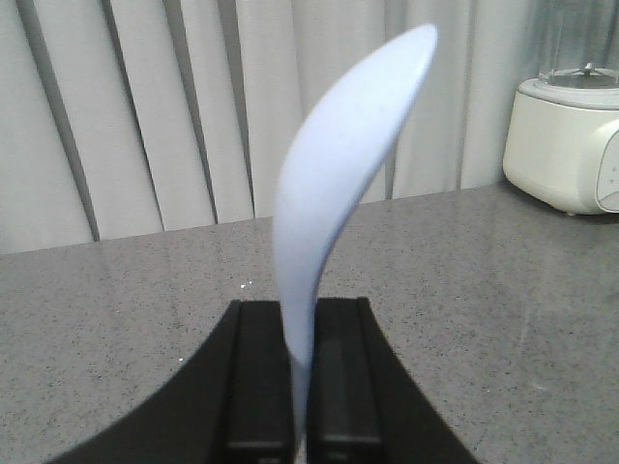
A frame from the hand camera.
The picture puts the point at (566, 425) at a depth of 15.5 inches.
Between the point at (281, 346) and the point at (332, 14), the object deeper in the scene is the point at (332, 14).
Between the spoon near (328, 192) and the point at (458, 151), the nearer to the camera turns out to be the spoon near (328, 192).
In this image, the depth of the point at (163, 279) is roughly 24.5 inches.
